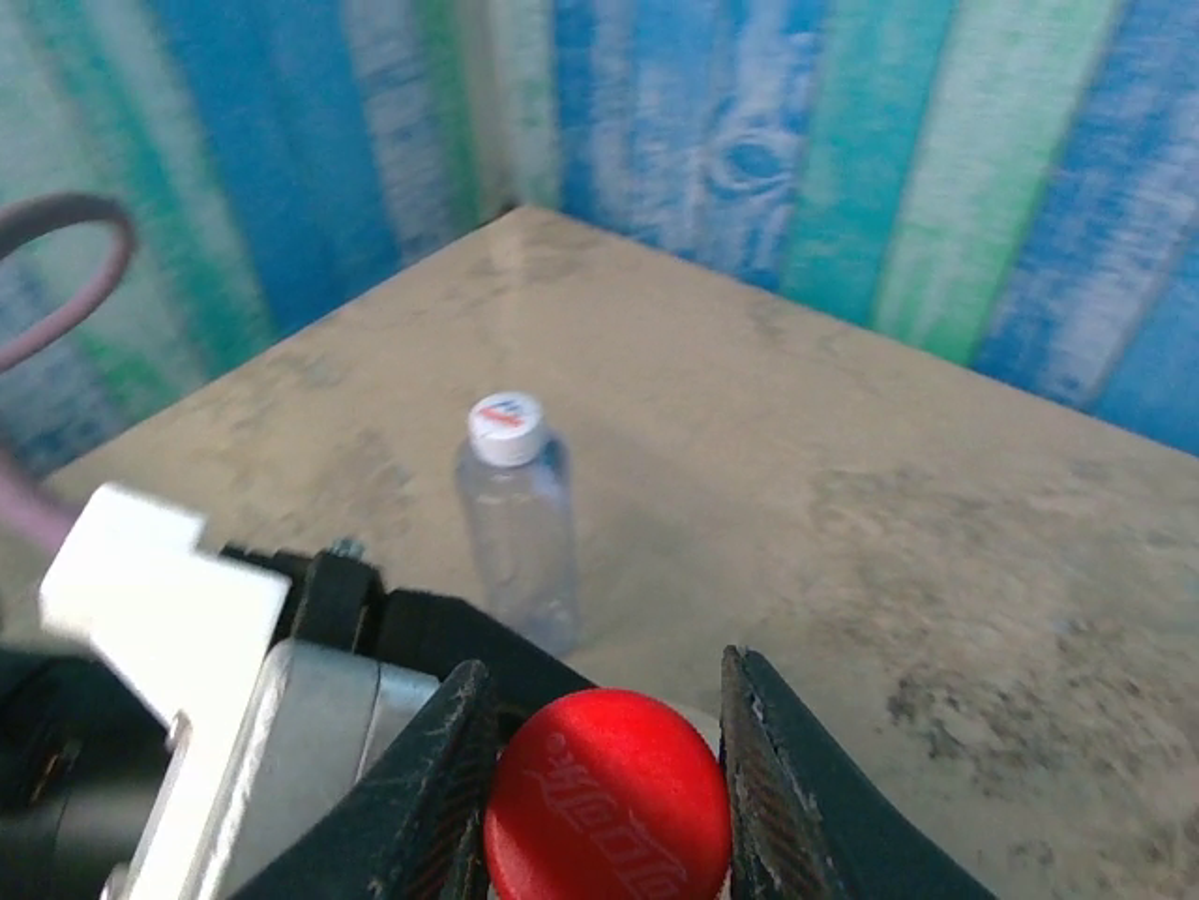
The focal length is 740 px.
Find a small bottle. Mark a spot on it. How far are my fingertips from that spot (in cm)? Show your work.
Where the fingertips would meet: at (611, 696), depth ≈ 9.6 cm
Small bottle: at (514, 473), depth ≈ 32.9 cm
Forward = object depth - fingertip depth = 32.9 - 9.6 = 23.3 cm
Right of the fingertips ≈ -4.0 cm
Down from the fingertips ≈ -2.0 cm
Distance = √(forward² + right² + down²) = √(23.3² + (-4.0)² + (-2.0)²) = 23.7 cm
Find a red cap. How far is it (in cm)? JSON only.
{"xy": [609, 801], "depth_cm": 7.4}
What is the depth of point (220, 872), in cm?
8.1
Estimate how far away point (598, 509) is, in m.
0.52
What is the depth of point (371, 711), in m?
0.10
